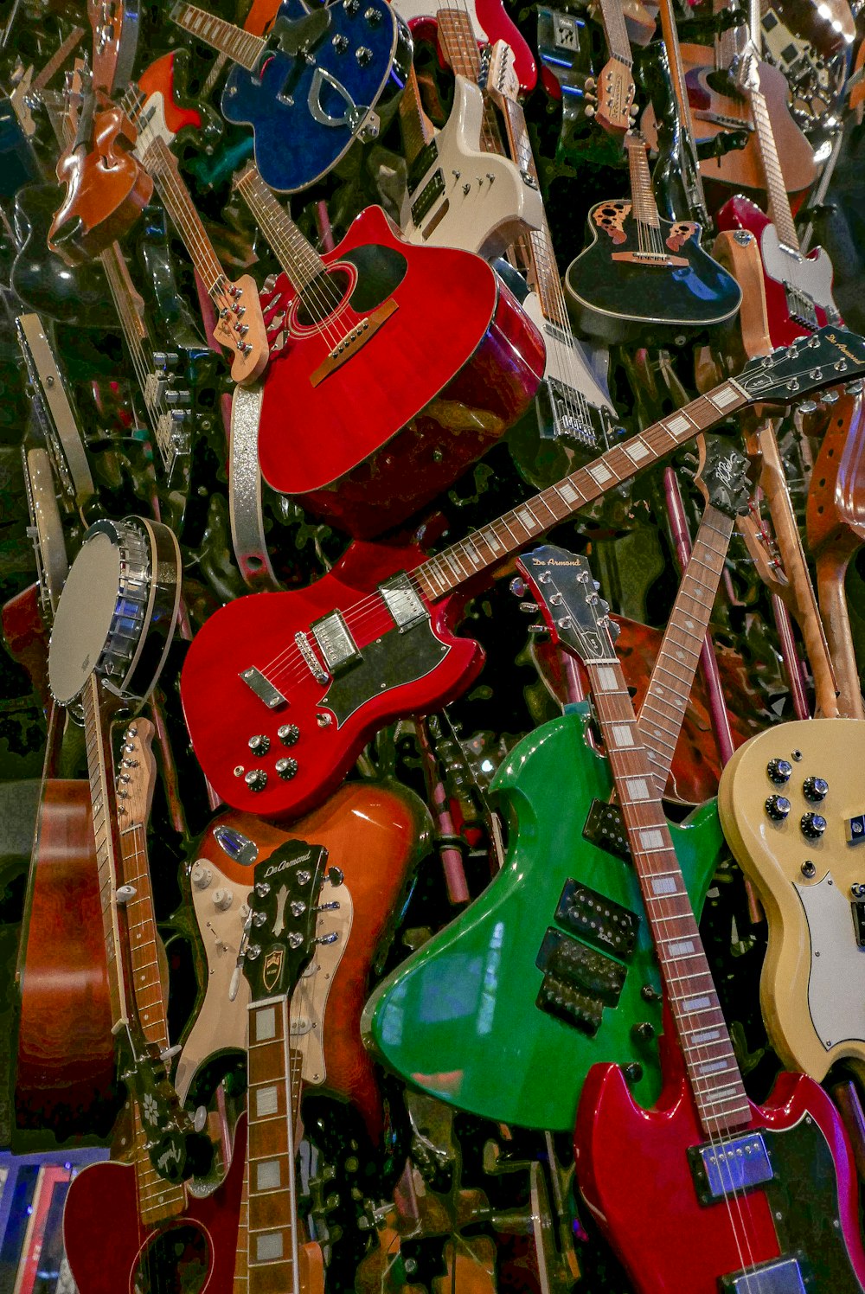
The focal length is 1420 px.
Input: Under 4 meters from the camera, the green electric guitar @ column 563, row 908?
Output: Yes
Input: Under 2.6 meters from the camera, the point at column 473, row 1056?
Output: Yes
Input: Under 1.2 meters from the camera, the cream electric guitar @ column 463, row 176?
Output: No
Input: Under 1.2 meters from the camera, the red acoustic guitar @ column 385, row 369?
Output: No
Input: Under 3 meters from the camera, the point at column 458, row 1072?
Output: Yes
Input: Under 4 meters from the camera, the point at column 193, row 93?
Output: Yes
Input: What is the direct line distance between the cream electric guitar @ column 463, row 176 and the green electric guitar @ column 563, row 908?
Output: 1.19 meters
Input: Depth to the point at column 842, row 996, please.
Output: 1.94 meters
